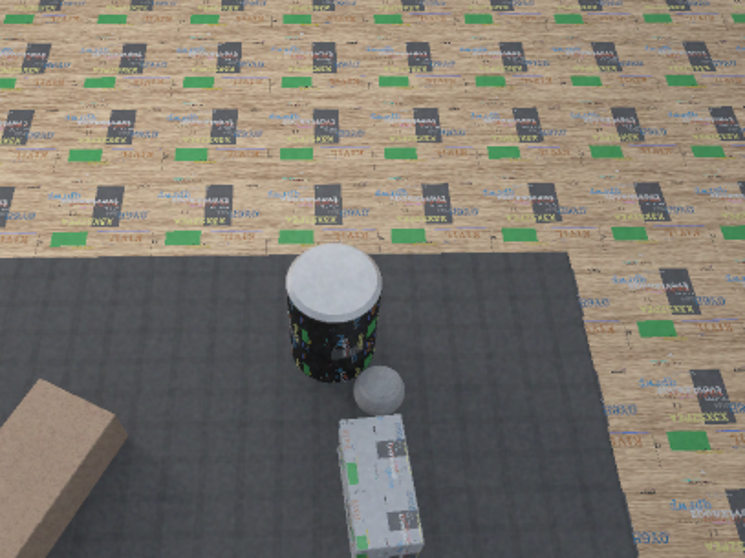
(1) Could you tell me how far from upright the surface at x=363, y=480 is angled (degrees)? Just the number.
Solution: 90
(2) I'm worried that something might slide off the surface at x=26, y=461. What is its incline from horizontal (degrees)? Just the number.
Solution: 0
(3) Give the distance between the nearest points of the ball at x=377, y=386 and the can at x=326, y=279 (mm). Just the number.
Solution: 7
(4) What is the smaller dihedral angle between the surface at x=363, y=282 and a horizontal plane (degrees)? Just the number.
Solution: 0
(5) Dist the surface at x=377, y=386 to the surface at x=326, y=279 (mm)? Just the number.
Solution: 99
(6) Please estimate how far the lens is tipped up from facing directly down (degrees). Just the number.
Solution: 35
